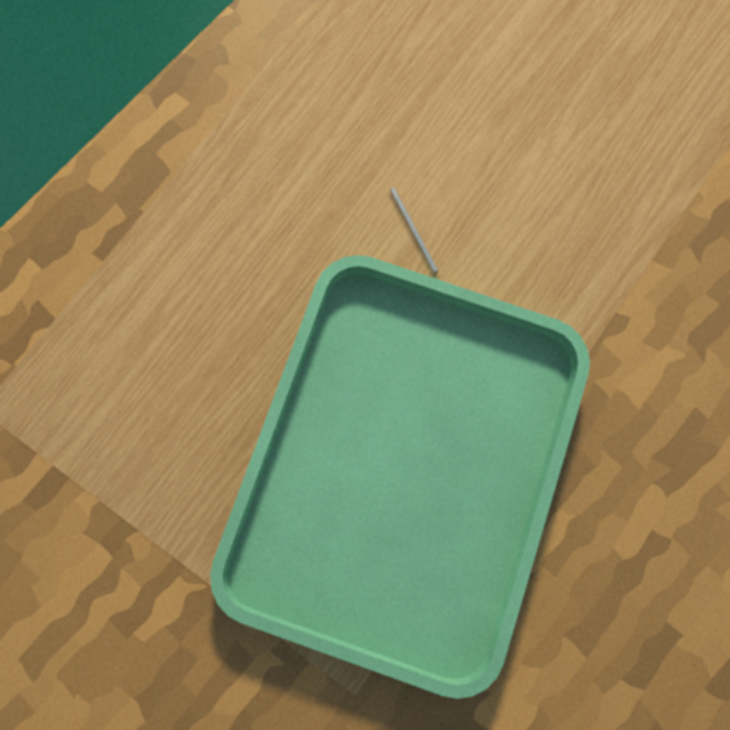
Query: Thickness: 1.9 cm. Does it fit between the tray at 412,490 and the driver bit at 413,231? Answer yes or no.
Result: no
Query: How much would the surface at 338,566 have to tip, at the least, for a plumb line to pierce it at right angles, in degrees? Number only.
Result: 0
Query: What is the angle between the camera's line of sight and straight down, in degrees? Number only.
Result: 11
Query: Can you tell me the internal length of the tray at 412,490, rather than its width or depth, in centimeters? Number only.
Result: 20.4
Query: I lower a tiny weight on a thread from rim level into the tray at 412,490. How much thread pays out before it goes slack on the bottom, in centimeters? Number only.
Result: 1.5
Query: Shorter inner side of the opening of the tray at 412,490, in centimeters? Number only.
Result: 15.2
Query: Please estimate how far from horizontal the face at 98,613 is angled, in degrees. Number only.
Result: 0
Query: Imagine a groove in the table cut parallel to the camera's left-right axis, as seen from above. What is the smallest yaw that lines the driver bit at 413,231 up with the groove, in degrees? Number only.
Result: 64
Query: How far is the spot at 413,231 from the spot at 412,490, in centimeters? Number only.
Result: 15.8
